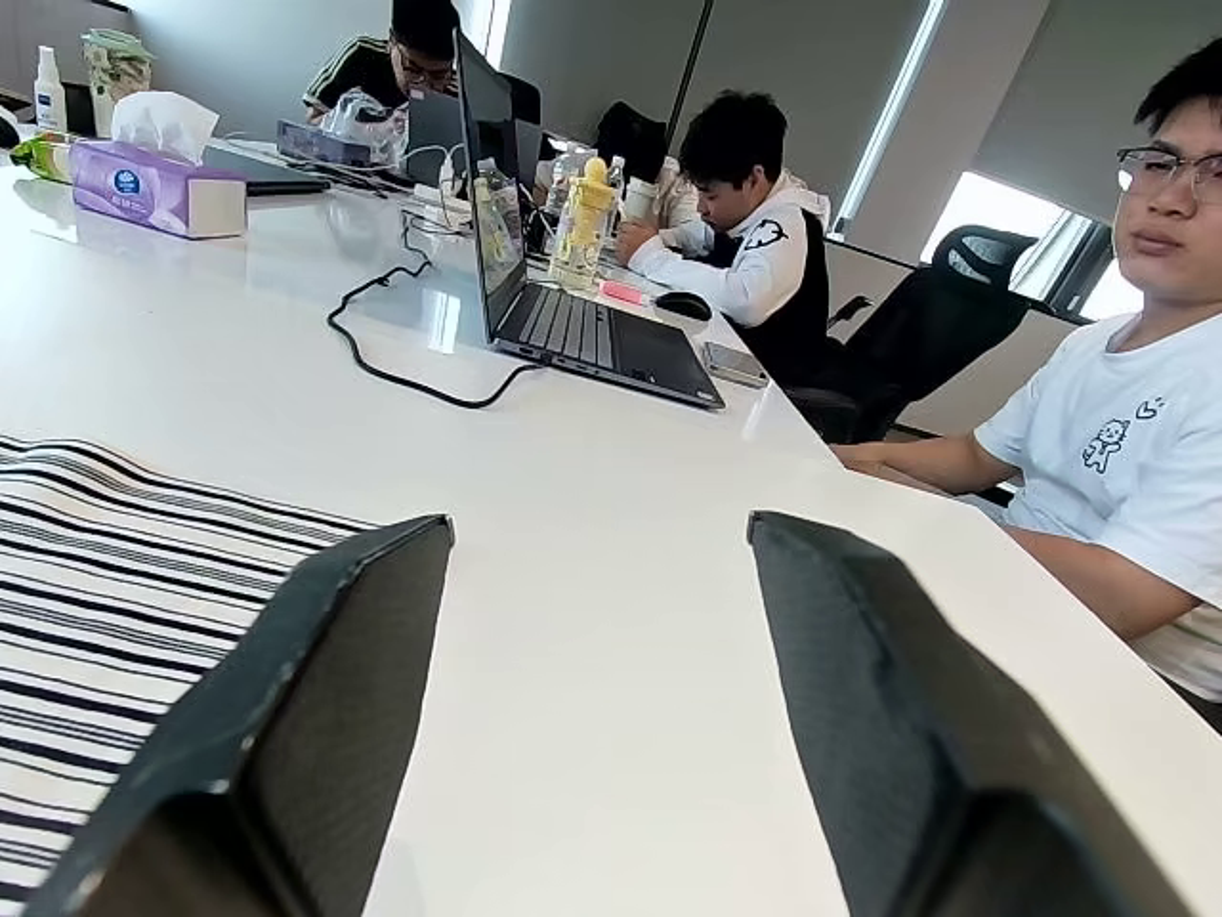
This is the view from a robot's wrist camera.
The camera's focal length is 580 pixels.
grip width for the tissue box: 7.0 centimeters.
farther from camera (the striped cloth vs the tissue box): The tissue box.
